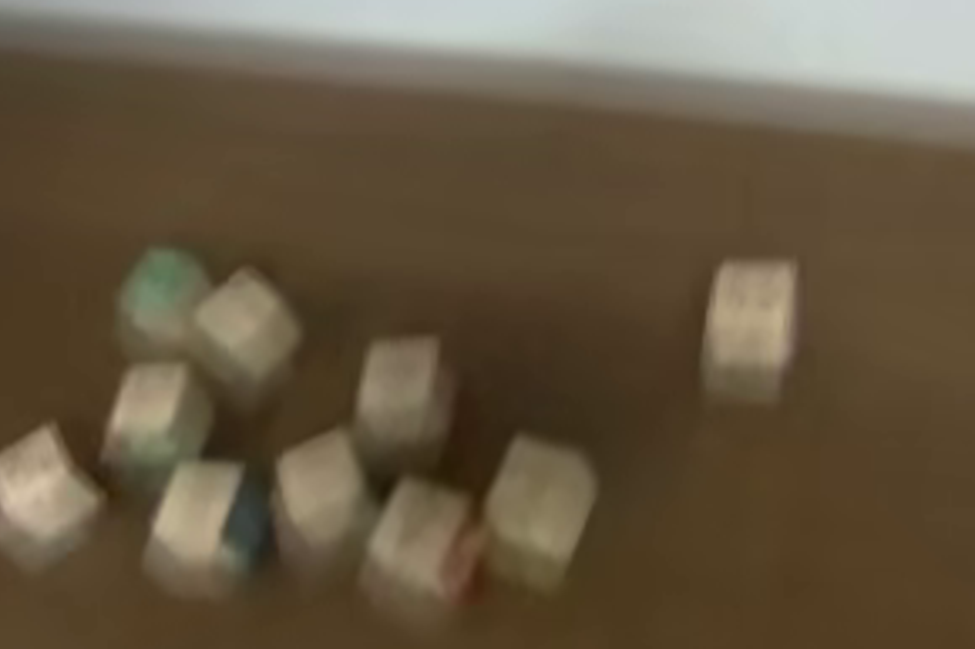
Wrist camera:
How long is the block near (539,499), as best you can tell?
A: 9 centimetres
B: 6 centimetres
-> B
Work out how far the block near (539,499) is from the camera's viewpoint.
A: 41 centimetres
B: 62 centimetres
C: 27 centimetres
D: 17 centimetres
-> A
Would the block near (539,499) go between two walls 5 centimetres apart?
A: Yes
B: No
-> A
